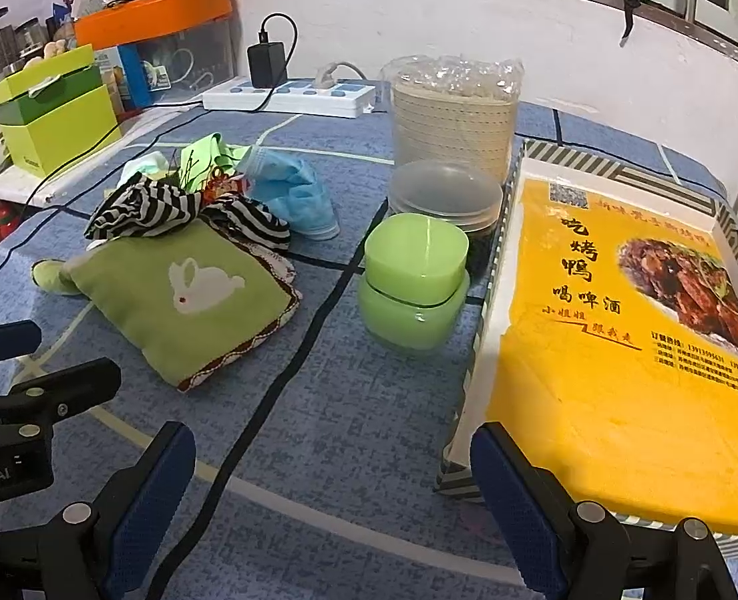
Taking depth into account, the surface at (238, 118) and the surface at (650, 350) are 53.8 cm apart.
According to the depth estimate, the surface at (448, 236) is 20.0 cm from the camera.
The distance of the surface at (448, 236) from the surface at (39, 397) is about 19.0 cm.
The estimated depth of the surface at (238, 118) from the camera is 50.6 cm.
